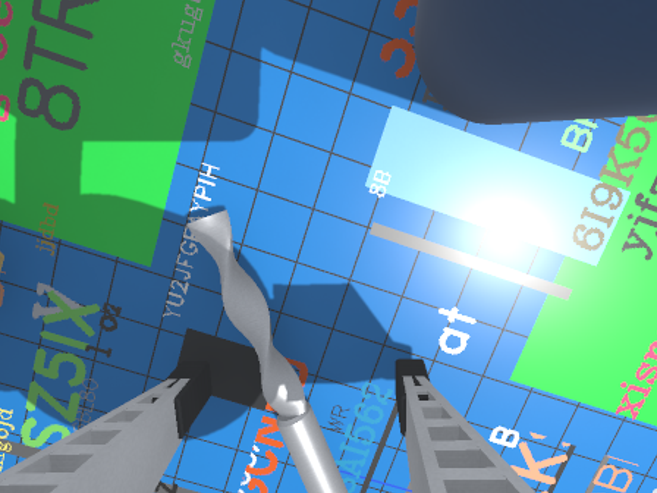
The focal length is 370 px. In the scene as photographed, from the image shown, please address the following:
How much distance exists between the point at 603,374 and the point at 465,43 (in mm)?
124

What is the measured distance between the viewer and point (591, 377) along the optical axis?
121 millimetres

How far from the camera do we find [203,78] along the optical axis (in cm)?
11.3

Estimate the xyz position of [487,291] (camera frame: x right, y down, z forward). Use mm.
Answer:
(53, 15, 118)

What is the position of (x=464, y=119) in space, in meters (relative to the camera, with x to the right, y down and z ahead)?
(0.042, -0.038, 0.108)

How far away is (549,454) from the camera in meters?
0.128

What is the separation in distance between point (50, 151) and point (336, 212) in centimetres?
8.8

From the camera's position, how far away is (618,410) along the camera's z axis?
12.2 centimetres

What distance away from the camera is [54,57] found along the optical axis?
0.381 feet

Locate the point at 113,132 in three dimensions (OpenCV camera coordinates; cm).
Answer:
(-6.3, -3.4, 11.9)

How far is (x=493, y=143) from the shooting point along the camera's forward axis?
0.357 ft

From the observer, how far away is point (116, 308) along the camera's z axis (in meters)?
0.131

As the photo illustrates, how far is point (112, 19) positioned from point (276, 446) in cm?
14.4

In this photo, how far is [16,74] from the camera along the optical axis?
118mm

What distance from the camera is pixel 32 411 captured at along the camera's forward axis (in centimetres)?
14.1
